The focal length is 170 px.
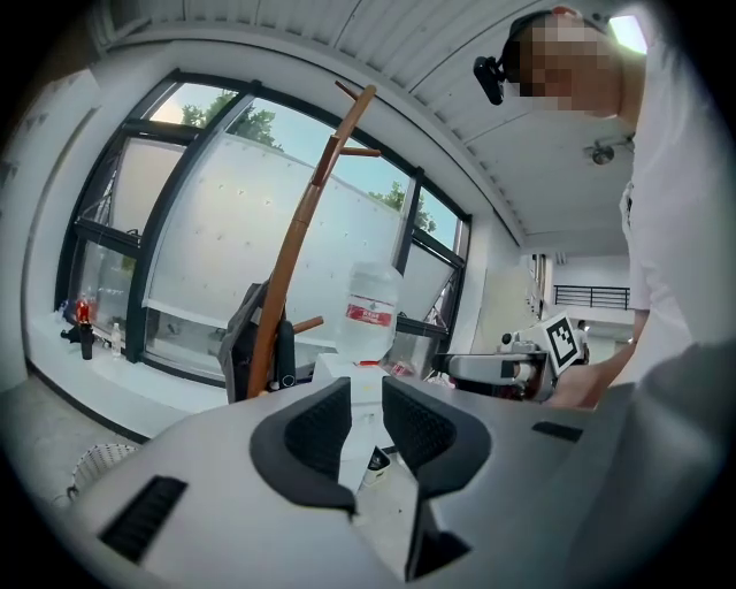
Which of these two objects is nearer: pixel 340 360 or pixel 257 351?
pixel 257 351

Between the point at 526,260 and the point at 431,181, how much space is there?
7.661 ft

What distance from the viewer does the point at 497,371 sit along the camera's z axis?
0.502 ft

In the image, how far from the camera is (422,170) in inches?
57.10

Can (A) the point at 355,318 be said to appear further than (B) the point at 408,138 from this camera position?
No

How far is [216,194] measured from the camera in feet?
2.60

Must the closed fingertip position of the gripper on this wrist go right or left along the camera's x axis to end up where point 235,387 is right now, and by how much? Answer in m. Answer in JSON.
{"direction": "left", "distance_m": 0.238}

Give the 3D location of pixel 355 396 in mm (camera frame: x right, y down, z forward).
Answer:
(-47, 408, 628)

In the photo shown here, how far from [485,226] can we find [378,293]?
178.4 cm

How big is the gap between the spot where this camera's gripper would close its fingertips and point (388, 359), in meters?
1.80

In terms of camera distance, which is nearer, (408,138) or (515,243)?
(408,138)

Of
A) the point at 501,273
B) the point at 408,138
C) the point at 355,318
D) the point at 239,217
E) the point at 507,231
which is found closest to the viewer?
the point at 355,318

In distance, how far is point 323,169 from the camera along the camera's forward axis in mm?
258

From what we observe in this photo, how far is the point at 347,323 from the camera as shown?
70.6cm

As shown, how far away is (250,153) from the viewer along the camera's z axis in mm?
857

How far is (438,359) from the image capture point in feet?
0.63

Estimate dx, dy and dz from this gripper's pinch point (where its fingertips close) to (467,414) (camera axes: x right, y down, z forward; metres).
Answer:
(0.028, -0.009, -0.059)

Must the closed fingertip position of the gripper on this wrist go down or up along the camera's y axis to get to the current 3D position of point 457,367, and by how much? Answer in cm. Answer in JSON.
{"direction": "down", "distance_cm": 2.6}

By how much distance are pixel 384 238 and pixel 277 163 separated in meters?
0.98

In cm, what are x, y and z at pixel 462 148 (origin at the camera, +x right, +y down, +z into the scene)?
(88.4, -134.7, 122.1)

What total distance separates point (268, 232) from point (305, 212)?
0.91m

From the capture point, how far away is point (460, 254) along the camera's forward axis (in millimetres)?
1832

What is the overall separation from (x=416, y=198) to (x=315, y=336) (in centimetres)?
143.9

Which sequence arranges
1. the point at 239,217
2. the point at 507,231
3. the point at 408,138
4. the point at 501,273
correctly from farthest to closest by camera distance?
the point at 507,231 → the point at 501,273 → the point at 408,138 → the point at 239,217

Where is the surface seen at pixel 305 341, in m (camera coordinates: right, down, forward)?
(-0.429, 0.329, 1.133)

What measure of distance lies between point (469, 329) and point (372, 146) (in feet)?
6.28

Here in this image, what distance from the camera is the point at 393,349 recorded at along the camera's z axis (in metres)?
1.80
